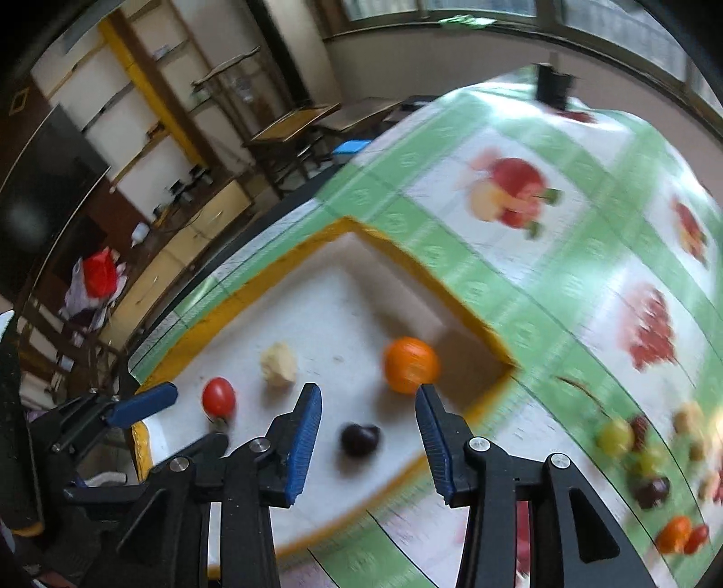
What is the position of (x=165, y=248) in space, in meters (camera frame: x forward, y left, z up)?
(1.313, 1.179, 0.434)

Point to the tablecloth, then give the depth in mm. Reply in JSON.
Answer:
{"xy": [588, 253], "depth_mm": 187}

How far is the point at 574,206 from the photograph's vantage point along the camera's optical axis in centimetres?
19.4

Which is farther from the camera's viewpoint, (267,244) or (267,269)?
(267,244)

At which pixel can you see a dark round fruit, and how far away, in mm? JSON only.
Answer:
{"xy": [359, 439], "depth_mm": 162}

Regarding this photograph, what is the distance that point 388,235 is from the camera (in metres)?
0.245

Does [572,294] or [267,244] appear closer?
[572,294]

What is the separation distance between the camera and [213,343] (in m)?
0.238

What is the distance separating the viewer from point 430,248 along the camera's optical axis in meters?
0.231

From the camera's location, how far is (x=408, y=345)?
170 millimetres

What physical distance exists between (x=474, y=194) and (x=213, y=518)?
0.374 m

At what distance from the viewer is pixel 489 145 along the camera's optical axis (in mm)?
225

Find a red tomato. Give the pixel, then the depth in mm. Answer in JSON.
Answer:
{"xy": [218, 397], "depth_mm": 195}

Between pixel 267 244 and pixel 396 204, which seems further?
pixel 267 244

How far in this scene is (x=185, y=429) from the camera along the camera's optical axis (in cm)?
21.8

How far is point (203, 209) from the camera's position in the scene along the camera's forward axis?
1.337 metres

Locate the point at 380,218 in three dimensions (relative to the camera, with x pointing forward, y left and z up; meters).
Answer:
(0.251, -0.016, 0.096)

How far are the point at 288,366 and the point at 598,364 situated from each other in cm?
23.8

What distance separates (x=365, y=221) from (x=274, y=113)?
160.6cm

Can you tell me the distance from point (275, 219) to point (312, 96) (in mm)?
1577
